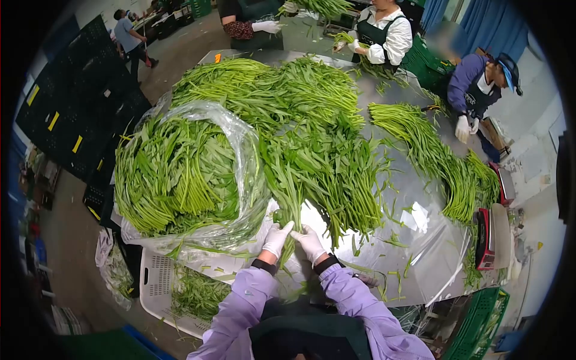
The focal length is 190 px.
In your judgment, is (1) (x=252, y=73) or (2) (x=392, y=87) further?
(2) (x=392, y=87)

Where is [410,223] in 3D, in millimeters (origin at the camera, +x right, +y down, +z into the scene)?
(460, 176, 583)

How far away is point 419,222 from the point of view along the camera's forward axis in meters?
0.587

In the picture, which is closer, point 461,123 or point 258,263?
point 258,263

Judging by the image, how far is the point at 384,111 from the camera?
73.0 cm

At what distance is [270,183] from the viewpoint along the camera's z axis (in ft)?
1.964

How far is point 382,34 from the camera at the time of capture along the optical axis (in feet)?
2.371

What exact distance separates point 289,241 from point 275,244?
0.262ft

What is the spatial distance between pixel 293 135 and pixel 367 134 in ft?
1.075

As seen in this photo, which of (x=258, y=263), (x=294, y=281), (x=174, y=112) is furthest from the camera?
(x=174, y=112)

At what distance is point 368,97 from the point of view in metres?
0.875

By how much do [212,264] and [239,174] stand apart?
12.57 inches

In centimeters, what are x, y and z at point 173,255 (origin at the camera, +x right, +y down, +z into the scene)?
(-40.2, 26.9, 49.9)

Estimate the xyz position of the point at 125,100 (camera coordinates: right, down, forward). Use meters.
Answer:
(-1.577, -0.741, 1.105)

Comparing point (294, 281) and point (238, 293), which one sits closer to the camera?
point (238, 293)

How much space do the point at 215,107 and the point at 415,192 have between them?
2.746 ft

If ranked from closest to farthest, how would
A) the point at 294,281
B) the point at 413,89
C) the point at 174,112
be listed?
the point at 294,281 → the point at 174,112 → the point at 413,89

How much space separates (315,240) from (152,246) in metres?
0.580

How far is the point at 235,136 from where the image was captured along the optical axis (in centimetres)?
56.1

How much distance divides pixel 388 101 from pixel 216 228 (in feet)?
3.397

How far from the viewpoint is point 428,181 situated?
66.5cm

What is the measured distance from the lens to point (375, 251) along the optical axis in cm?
55.1

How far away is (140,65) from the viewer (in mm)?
1969
